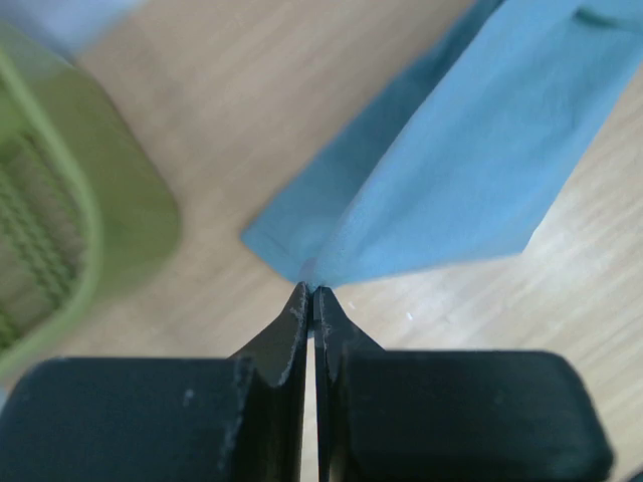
**Question:** From where this photo was taken, how far away is the spot at pixel (168, 263) in centimetres?
**Answer:** 41.7 centimeters.

**Question:** Give me the depth of the spot at pixel (98, 272). Measure in centimetres.
**Answer:** 25.3 centimeters.

**Question:** Tell me the distance from the viewpoint to the spot at pixel (195, 331). Measure in centimetres.
**Answer:** 41.9 centimeters.

**Question:** Checking: how far is the spot at pixel (98, 272) from the spot at pixel (200, 200) in centimetres?
**Answer:** 17.4 centimeters.

